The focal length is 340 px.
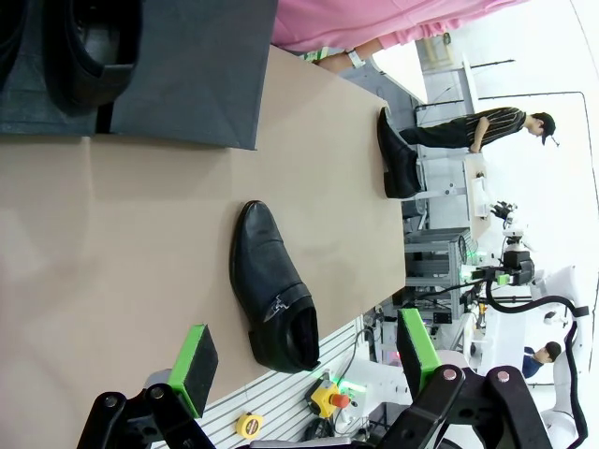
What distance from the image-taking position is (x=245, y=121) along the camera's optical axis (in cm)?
44.2

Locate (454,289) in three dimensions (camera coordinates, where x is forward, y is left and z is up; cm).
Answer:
(228.3, -112.9, -43.4)

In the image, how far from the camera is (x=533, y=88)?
2859mm

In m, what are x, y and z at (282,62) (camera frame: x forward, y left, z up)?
(0.615, 0.033, 0.329)

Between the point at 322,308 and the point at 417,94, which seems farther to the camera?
the point at 417,94

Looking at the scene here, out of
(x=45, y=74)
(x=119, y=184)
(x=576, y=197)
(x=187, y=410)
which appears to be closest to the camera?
(x=187, y=410)

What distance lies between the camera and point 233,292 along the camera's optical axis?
505 millimetres

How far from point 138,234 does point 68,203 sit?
0.10 meters

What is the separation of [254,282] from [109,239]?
213 millimetres

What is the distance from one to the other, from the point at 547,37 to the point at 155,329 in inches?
170.98

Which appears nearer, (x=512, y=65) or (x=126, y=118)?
(x=126, y=118)

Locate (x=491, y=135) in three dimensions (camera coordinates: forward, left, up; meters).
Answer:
(2.600, -1.699, 0.835)

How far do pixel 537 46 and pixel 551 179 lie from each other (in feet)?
4.98

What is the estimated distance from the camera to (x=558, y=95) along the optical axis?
2.69 m

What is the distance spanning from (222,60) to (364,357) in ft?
3.26

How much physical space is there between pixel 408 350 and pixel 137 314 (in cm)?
35.7

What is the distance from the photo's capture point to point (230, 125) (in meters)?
0.42

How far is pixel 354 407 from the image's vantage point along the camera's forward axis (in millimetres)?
940

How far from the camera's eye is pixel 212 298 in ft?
1.55

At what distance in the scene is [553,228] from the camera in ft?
9.39

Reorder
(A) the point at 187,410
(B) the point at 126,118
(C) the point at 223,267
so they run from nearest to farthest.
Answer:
(A) the point at 187,410
(B) the point at 126,118
(C) the point at 223,267

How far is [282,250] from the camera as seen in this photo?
0.53 metres
